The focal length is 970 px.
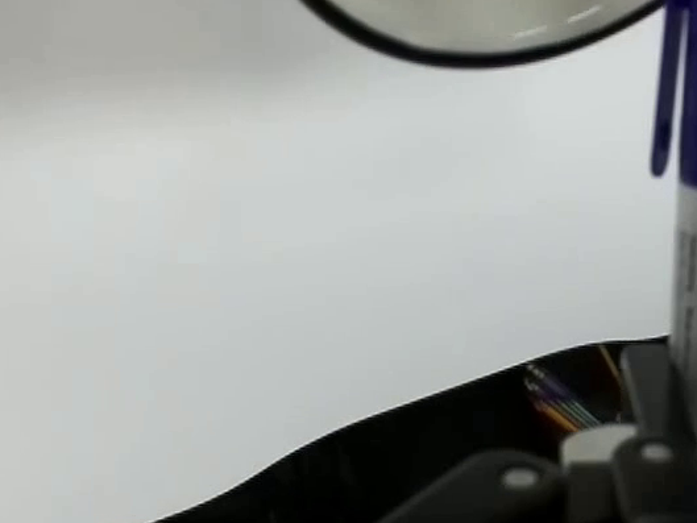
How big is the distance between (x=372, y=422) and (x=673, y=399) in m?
0.591

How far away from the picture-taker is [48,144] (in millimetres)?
271

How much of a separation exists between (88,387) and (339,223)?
0.357 ft

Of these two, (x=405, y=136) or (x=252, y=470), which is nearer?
(x=405, y=136)

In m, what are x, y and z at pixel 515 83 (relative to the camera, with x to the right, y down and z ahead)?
(0.053, -0.057, 0.307)

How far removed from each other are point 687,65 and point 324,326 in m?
0.264

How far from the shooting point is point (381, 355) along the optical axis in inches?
16.53

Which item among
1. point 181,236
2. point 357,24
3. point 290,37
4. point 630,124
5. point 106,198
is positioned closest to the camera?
point 357,24

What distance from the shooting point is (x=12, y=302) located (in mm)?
317

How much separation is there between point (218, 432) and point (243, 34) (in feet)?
0.692

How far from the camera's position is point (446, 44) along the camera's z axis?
16.0cm

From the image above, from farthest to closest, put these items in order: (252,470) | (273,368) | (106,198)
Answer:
1. (252,470)
2. (273,368)
3. (106,198)

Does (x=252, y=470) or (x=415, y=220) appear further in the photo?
(x=252, y=470)

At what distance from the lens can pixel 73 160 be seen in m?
0.278

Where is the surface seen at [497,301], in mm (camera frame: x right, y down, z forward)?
(64, 17, 416)

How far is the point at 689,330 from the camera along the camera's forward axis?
146mm

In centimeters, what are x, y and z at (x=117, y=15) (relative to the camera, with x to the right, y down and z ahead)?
(-5.2, -5.8, 24.5)

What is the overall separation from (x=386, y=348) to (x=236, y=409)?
0.066 metres

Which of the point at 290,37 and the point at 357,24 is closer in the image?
the point at 357,24

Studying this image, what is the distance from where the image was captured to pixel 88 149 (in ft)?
0.908

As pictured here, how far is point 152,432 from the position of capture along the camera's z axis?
15.96 inches

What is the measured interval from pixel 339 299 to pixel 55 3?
166 mm

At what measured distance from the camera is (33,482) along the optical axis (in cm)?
40.6
